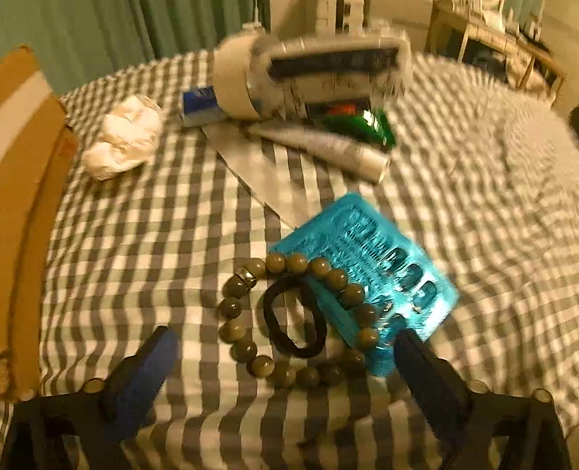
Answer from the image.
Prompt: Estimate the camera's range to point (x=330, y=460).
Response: ~0.094 metres

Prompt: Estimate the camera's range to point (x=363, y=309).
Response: ~0.127 metres

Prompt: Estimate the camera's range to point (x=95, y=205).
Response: ~0.182 metres

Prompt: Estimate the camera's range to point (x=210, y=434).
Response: ~0.100 metres

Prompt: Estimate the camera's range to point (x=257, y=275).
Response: ~0.147 metres

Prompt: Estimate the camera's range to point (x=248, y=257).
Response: ~0.156 metres

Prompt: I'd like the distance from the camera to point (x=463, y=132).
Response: ~0.223 metres

